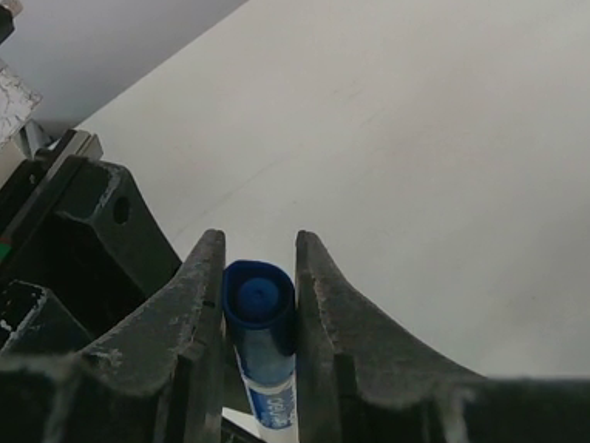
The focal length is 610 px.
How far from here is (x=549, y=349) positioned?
31.2 centimetres

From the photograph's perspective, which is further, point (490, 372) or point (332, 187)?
point (332, 187)

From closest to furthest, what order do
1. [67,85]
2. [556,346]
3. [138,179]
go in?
[556,346] → [138,179] → [67,85]

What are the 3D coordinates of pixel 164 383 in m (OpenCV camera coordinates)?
(-0.014, 0.017, 0.065)

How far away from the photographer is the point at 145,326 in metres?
0.091

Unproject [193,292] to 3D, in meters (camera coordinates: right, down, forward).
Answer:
(-0.017, 0.012, 0.105)

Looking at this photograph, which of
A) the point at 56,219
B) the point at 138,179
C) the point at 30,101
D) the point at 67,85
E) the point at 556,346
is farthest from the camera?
the point at 67,85

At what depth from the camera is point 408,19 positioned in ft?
1.599

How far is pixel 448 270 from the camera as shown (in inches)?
14.03

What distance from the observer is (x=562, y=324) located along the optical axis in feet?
1.034

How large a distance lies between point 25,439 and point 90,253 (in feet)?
0.425

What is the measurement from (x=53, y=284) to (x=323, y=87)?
357mm

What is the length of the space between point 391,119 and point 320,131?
5.6 centimetres

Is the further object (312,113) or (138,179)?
(138,179)

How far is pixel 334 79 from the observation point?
484 millimetres

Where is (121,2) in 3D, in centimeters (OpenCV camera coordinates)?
(-18.9, -23.8, 63.0)

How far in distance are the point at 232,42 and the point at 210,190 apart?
0.180 m

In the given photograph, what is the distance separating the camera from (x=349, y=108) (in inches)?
18.11

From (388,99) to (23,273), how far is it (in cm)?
34.4

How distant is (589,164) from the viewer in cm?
35.5

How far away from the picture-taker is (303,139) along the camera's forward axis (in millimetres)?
463

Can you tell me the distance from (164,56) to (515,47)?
1.364 ft
